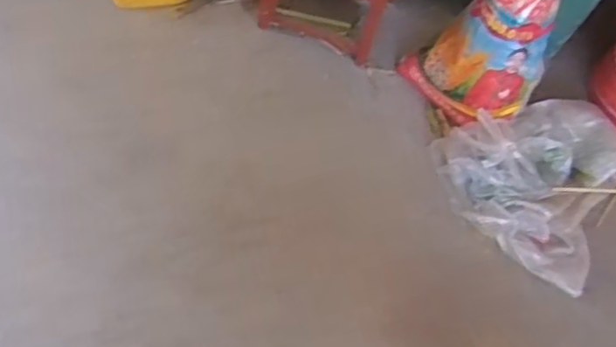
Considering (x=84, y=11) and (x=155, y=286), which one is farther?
(x=84, y=11)

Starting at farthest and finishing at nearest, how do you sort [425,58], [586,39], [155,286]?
[586,39]
[425,58]
[155,286]

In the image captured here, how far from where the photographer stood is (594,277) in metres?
1.629

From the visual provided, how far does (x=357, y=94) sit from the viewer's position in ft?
5.576

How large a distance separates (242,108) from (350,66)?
30.6cm

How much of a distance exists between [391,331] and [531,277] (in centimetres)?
35.8

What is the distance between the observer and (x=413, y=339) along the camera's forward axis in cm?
146.6

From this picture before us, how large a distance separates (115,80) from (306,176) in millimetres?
533

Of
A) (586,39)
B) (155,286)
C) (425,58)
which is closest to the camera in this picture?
(155,286)

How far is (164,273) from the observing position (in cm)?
149.3

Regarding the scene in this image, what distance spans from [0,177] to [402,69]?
1025mm

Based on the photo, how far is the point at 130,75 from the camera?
5.408 ft

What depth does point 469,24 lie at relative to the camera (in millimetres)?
1548

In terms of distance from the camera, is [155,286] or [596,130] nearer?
[155,286]

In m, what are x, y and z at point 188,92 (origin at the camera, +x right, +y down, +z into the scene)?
(-0.307, -0.205, 1.660)

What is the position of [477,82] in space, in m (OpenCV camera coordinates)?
(0.379, -0.210, 1.594)

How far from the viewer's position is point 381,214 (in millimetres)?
1570

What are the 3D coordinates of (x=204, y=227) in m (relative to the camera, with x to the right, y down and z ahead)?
(-0.248, 0.126, 1.546)

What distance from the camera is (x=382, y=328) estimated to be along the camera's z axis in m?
1.463

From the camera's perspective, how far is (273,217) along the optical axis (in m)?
1.570

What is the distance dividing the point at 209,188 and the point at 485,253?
2.127ft

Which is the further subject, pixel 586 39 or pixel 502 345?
pixel 586 39

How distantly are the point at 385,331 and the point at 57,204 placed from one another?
77.4cm
